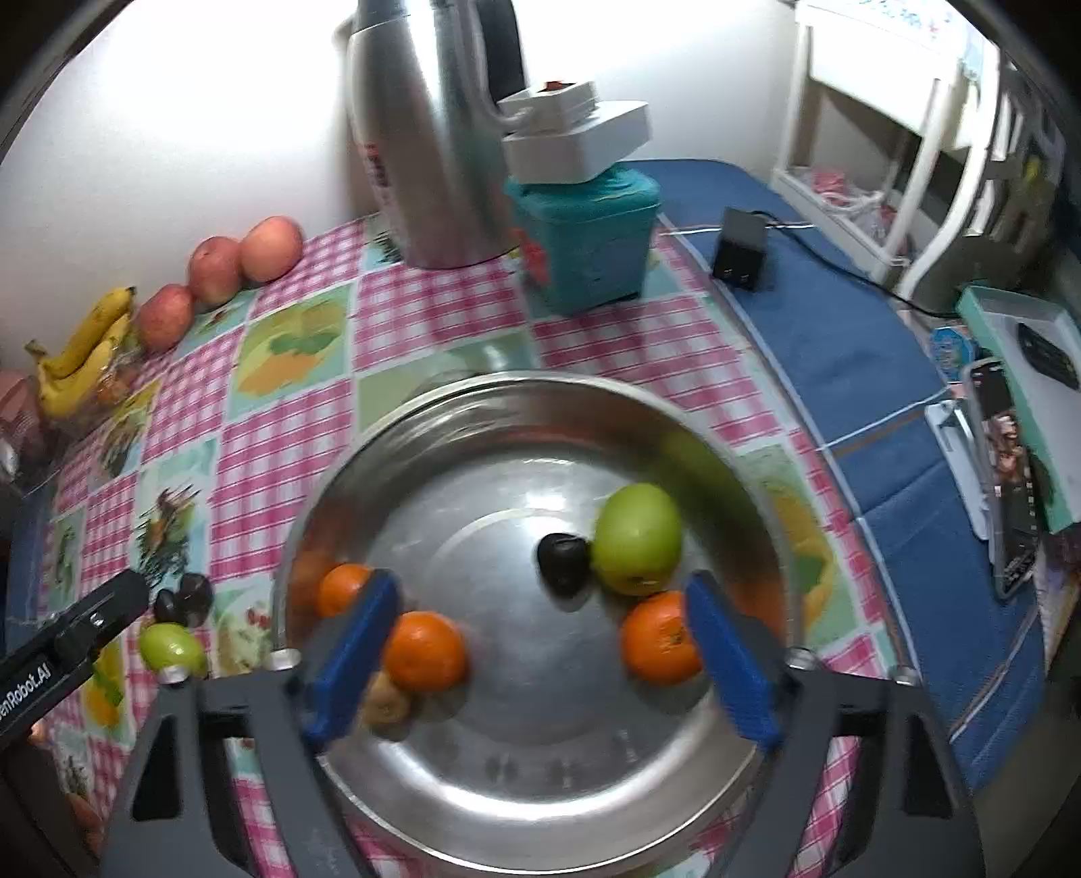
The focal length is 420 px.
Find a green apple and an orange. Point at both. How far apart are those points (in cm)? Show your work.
Green apple: at (640, 529), depth ≈ 15.4 cm
Orange: at (655, 638), depth ≈ 14.0 cm
Offset in the image plane ≈ 4.0 cm
Depth offset = 15.4 - 14.0 = 1.4 cm
Distance = sqrt(offset in the image plane^2 + depth offset^2) = sqrt(4.0^2 + 1.4^2) = 4.2 cm
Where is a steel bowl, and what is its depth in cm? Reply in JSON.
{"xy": [553, 763], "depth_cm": 14.6}
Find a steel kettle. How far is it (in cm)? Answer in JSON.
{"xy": [425, 144], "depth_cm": 20.7}
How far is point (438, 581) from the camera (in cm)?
18.8
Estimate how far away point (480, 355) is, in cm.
24.7
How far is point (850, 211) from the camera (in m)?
0.31
